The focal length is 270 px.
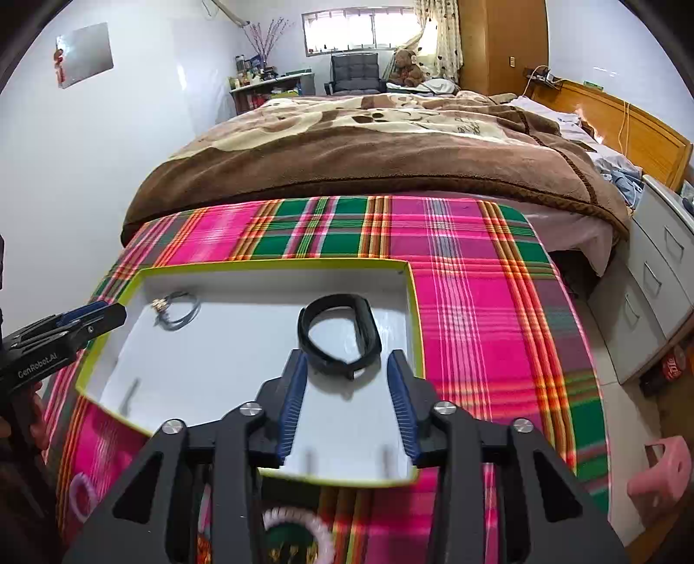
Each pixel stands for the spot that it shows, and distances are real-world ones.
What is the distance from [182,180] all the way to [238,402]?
0.731m

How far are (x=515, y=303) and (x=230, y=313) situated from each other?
9.78 inches

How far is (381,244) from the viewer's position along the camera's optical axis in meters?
0.262

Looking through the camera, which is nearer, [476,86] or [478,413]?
[478,413]

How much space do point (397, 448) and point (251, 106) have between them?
2.858m

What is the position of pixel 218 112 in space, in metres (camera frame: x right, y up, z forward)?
(-1.126, 1.600, 1.790)

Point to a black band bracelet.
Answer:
(341,336)

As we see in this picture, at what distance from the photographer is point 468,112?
83.3cm

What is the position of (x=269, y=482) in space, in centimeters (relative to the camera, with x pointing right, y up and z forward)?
(-4.6, -11.6, 12.7)

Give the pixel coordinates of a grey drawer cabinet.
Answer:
(651,282)

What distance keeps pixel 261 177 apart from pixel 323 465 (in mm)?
647

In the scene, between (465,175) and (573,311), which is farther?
(465,175)

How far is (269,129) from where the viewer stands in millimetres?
775

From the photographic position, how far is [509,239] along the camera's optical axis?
25.2 centimetres

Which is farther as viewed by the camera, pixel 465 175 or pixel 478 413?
pixel 465 175

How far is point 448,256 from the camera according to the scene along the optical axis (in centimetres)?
24.3

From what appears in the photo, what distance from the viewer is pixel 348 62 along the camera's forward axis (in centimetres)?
185.1

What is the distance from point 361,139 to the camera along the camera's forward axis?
26.33 inches

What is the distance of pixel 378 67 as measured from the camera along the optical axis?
1.847 meters
